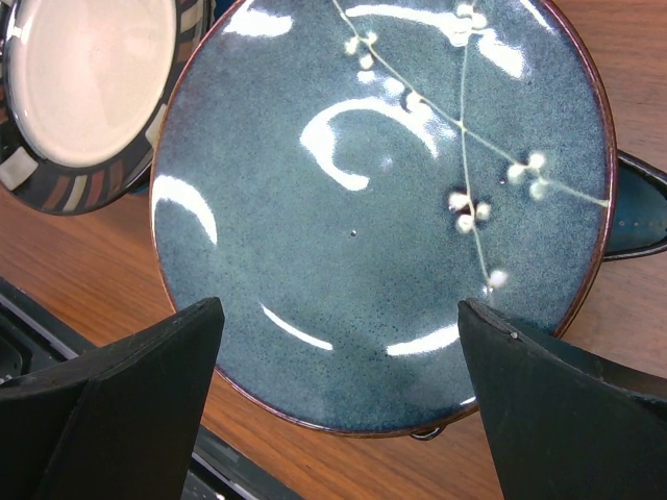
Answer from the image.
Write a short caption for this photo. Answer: Glossy floral plate on a wooden table
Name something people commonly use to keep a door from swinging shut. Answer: A doorstop
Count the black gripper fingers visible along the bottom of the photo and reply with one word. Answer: Two
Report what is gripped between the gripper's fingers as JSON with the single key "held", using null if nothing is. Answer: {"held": null}
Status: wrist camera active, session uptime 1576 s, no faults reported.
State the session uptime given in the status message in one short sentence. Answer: The session uptime is 1576 s.
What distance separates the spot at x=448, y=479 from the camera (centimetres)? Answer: about 21.6 cm
